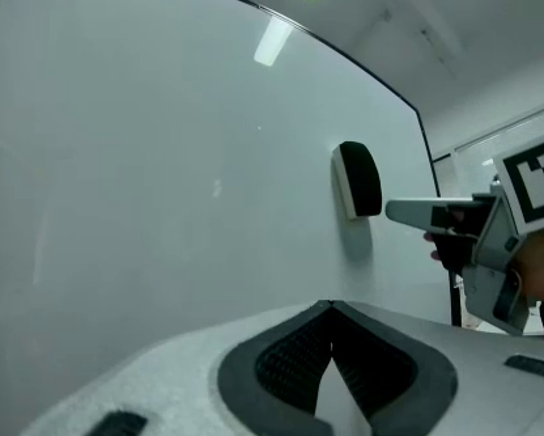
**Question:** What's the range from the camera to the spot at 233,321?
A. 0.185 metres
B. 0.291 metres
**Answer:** A. 0.185 metres

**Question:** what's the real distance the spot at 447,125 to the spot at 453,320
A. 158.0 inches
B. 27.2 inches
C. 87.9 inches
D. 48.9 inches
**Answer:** C. 87.9 inches

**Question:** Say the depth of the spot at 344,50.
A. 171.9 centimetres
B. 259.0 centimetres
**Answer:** A. 171.9 centimetres

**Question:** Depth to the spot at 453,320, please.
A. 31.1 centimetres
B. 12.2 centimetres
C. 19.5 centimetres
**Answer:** A. 31.1 centimetres

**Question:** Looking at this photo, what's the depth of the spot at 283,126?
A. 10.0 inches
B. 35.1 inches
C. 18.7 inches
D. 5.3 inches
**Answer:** A. 10.0 inches

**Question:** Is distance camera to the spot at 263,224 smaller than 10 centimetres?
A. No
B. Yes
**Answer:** A. No

